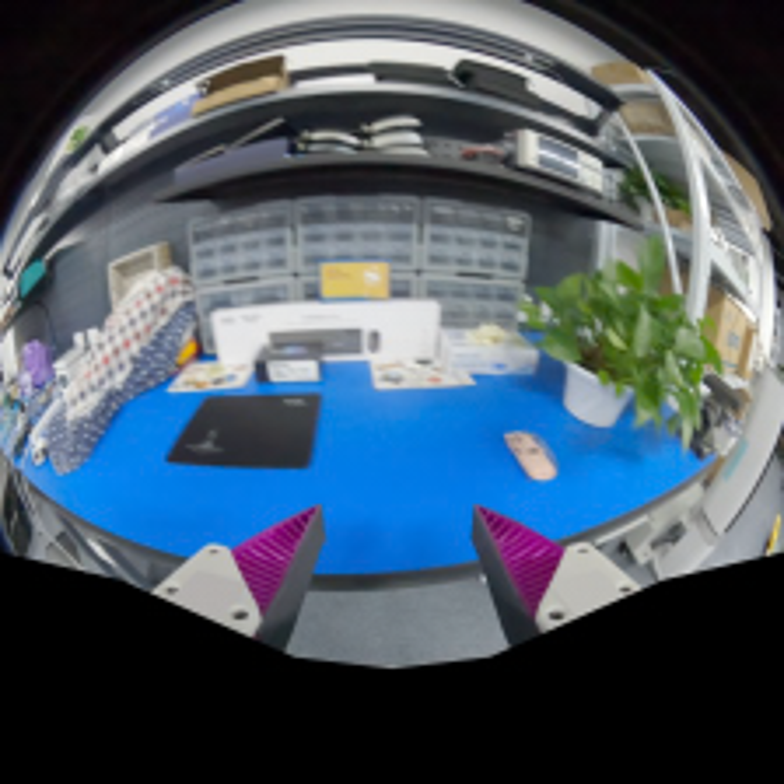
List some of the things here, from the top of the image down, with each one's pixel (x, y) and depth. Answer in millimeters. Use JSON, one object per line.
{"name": "yellow card", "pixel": [337, 278], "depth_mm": 619}
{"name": "cardboard box", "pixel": [460, 351], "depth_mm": 648}
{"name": "small black box", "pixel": [299, 362], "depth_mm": 606}
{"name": "black mouse pad", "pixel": [253, 432], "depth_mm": 472}
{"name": "pink computer mouse", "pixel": [530, 449], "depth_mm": 436}

